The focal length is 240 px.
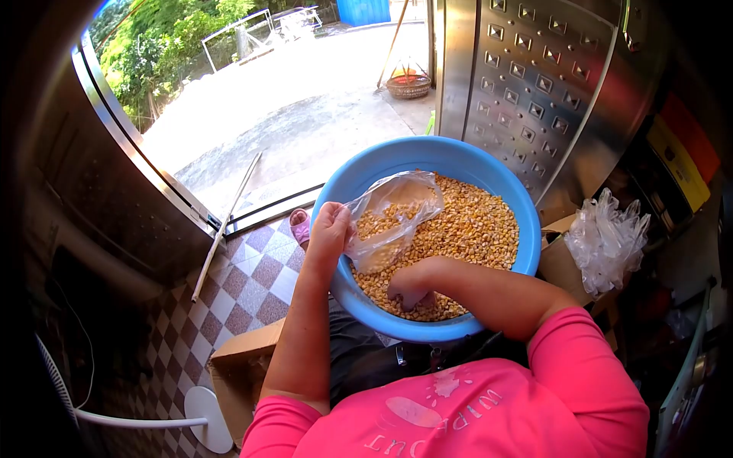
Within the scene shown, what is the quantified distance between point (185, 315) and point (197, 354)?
9.18 inches

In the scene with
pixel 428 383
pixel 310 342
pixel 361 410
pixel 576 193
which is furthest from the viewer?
pixel 576 193

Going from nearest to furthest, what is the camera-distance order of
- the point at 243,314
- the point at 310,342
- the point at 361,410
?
the point at 361,410 < the point at 310,342 < the point at 243,314

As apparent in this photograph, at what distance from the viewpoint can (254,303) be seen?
89.2 centimetres

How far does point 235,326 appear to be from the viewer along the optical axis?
0.840 meters

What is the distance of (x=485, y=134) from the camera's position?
744 millimetres

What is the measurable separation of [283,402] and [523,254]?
0.476 m

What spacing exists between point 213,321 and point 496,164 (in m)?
1.251

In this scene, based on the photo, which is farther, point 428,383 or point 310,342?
point 310,342

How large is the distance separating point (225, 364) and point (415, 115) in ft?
6.505

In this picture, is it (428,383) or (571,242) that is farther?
(571,242)

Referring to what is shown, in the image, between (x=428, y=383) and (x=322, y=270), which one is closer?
(x=428, y=383)

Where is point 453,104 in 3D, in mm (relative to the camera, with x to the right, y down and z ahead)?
(277, -487, 746)

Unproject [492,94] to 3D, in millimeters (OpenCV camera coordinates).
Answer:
(365, -454, 594)

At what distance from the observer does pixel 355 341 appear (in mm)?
542

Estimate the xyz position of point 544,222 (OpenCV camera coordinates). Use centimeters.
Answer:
(50.4, -3.9, 58.6)

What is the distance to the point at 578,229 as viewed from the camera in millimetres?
418

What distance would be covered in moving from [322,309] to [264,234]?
2.913 feet

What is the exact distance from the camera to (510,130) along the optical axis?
63.7 centimetres

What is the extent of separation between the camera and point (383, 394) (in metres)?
0.233

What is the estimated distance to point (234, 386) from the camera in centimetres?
52.3

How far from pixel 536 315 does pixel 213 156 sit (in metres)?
2.779

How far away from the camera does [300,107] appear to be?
210.7cm
